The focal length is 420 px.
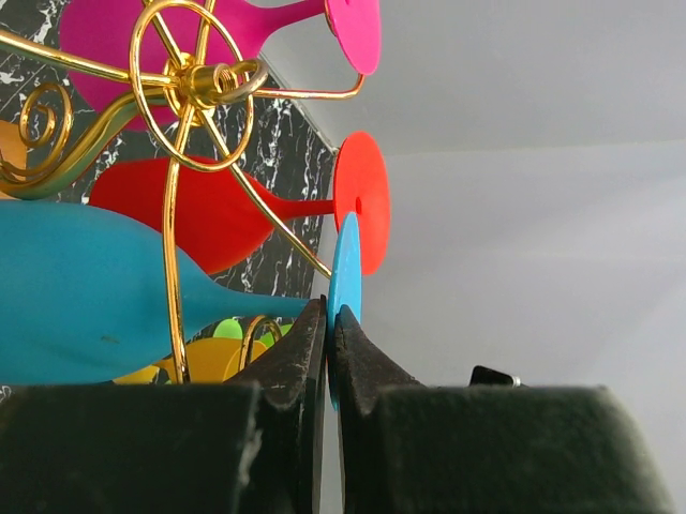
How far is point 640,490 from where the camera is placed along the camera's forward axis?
2.9cm

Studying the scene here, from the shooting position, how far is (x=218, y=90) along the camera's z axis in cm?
13.7

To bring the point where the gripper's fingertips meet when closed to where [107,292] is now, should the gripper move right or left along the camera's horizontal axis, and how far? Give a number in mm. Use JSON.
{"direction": "left", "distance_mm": 79}

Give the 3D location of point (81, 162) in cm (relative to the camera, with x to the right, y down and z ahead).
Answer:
(-10.3, -4.0, 16.9)

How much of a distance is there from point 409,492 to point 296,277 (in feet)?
2.716

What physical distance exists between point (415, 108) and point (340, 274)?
2.567 feet

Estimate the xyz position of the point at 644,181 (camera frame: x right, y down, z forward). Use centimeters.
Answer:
(56.2, -14.2, 75.3)

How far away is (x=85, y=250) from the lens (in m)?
0.149

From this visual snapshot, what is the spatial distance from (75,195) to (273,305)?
0.369m

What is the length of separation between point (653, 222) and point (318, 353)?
0.844m

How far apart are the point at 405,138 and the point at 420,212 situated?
170 millimetres

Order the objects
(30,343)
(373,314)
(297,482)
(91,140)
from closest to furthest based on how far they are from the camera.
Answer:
1. (297,482)
2. (30,343)
3. (91,140)
4. (373,314)

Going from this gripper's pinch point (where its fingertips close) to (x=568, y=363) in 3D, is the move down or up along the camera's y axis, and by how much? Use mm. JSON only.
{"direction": "down", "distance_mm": 159}

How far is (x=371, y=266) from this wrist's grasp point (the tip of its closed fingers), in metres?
0.084

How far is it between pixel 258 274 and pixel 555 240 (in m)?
0.554

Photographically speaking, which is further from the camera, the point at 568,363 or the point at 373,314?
the point at 373,314

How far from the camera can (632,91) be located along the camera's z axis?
0.683 m

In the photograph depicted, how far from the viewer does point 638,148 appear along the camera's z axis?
77.9 cm

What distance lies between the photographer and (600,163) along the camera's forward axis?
31.50 inches

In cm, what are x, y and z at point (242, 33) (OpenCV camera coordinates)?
(-5.0, -12.2, 22.4)

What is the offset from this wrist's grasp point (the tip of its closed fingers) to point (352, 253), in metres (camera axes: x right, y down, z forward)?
(0.008, -0.021, 0.006)

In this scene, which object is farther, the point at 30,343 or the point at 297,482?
the point at 30,343

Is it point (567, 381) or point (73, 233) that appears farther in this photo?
point (567, 381)

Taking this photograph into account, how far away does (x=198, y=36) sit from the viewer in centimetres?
14.6

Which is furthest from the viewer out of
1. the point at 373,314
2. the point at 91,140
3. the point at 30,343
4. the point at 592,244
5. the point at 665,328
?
the point at 373,314

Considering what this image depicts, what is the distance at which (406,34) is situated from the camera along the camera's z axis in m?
0.665

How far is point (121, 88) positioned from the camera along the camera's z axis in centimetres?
25.2
